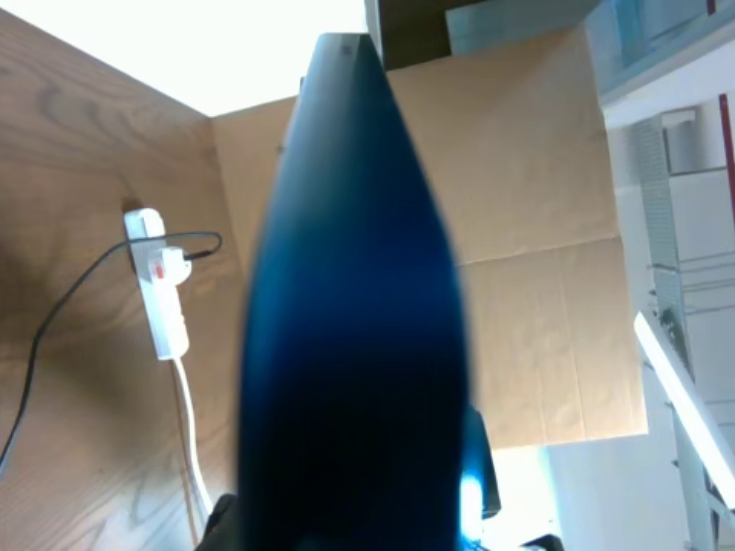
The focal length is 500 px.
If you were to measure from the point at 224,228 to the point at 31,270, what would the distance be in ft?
1.866

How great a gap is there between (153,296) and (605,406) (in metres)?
0.891

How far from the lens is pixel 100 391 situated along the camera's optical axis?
52.1 centimetres

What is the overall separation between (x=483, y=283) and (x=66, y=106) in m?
0.769

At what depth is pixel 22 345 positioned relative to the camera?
0.424 meters

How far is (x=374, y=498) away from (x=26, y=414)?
0.480 meters

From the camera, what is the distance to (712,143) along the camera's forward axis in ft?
9.565

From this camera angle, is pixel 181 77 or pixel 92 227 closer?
pixel 92 227

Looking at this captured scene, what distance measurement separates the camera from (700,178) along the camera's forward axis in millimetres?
2938

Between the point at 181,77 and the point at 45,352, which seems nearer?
the point at 45,352

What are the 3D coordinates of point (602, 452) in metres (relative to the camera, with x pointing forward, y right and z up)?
(3.535, 1.613, -1.222)

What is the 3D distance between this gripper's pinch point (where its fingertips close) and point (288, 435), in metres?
0.043

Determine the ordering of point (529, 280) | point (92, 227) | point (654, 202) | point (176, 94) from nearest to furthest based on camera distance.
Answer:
point (92, 227) < point (176, 94) < point (529, 280) < point (654, 202)

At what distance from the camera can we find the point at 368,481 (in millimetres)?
55

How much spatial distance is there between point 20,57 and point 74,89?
8.5cm

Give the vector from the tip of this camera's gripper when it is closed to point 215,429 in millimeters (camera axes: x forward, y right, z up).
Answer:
(700, -242, -218)

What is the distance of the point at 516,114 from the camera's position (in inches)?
37.88

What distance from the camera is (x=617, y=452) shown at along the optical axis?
352.6cm

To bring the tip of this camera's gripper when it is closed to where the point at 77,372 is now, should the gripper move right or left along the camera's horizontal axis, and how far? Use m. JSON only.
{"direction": "left", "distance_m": 0.292}

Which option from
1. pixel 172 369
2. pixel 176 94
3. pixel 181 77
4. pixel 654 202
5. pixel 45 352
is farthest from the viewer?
pixel 654 202

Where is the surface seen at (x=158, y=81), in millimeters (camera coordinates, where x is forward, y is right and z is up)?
(778, -339, 313)

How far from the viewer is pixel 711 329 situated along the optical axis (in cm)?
303.1

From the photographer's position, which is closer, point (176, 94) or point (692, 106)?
point (176, 94)

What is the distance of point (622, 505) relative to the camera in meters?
3.566

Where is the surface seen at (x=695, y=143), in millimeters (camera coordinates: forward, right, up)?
(2930, 1849, 749)

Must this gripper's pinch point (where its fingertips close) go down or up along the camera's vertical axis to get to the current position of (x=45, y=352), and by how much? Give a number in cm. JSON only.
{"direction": "down", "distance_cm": 4.0}

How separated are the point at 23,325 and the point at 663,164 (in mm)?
3343
